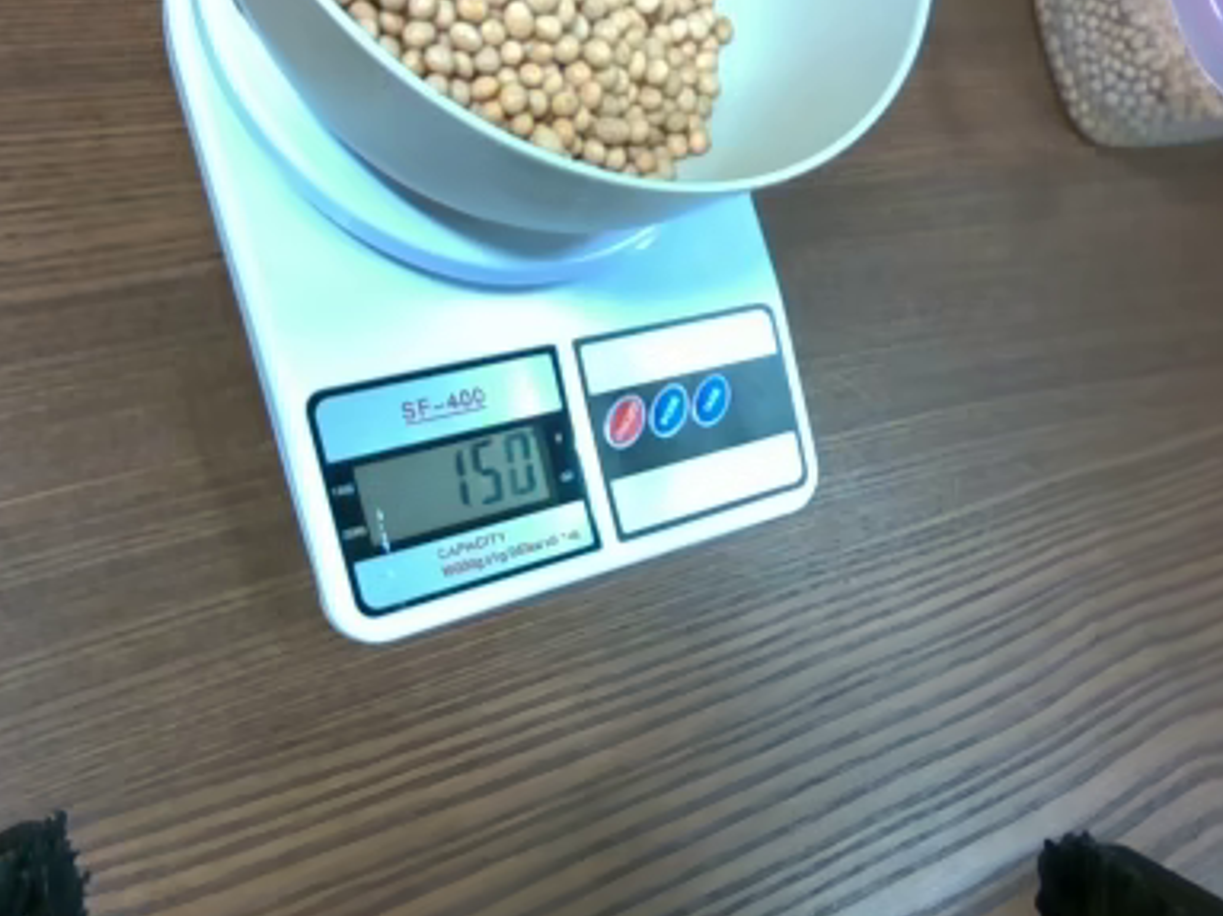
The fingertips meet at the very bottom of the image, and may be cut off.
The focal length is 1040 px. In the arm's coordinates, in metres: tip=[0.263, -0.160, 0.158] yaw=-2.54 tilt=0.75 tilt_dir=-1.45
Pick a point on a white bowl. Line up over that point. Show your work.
White bowl: pixel (828, 1)
Where the gripper would land: (298, 779)
Gap right in the picture ≈ 0.105 m
Gap up in the picture ≈ 0.192 m
Picture right, in the arm's axes = (cos(yaw), sin(yaw)) = (cos(-2.54), sin(-2.54)) = (-0.824, -0.566)
Picture up, in the arm's axes = (-sin(yaw), cos(yaw)) = (0.566, -0.824)
Move = gap right × picture right + gap up × picture up = 0.105 × (-0.824, -0.566) + 0.192 × (0.566, -0.824) = (0.022, -0.218) m
New position = tip + move = (0.263, -0.160) + (0.022, -0.218) = (0.285, -0.378) m
Length of the move = √(0.022² + (-0.218)²) = 0.219 m
Already lined up (within 0.02 m)? 0.219 ≥ 0.02, so no
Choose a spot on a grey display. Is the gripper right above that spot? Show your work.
Grey display: pixel (474, 480)
Where the gripper would land: (298, 779)
Gap right in the picture ≈ 0.036 m
Gap up in the picture ≈ 0.074 m
Picture right, in the arm's axes = (cos(yaw), sin(yaw)) = (cos(-2.54), sin(-2.54)) = (-0.824, -0.566)
Picture up, in the arm's axes = (-sin(yaw), cos(yaw)) = (0.566, -0.824)
Move = gap right × picture right + gap up × picture up = 0.036 × (-0.824, -0.566) + 0.074 × (0.566, -0.824) = (0.012, -0.081) m
New position = tip + move = (0.263, -0.160) + (0.012, -0.081) = (0.275, -0.241) m
Length of the move = √(0.012² + (-0.081)²) = 0.082 m
Lined up (within 0.02 m)? 0.082 ≥ 0.02, so no
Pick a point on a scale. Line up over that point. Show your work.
Scale: pixel (538, 394)
Where the gripper would land: (298, 779)
Gap right in the picture ≈ 0.052 m
Gap up in the picture ≈ 0.098 m
Picture right, in the arm's axes = (cos(yaw), sin(yaw)) = (cos(-2.54), sin(-2.54)) = (-0.824, -0.566)
Picture up, in the arm's axes = (-sin(yaw), cos(yaw)) = (0.566, -0.824)
Move = gap right × picture right + gap up × picture up = 0.052 × (-0.824, -0.566) + 0.098 × (0.566, -0.824) = (0.013, -0.110) m
New position = tip + move = (0.263, -0.160) + (0.013, -0.110) = (0.276, -0.270) m
Length of the move = √(0.013² + (-0.110)²) = 0.111 m
Already lined up (within 0.02 m)? 0.111 ≥ 0.02, so no
